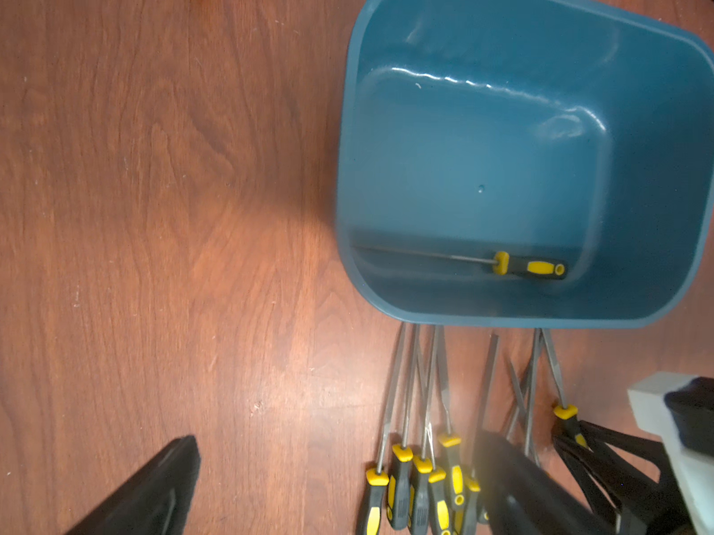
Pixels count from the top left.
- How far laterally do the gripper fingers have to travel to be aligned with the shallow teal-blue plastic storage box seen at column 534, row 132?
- For the shallow teal-blue plastic storage box: 15.2 cm right.
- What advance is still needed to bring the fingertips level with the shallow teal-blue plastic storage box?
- About 19.2 cm.
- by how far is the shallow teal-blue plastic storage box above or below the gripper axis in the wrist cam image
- Nudge it 7.4 cm up.
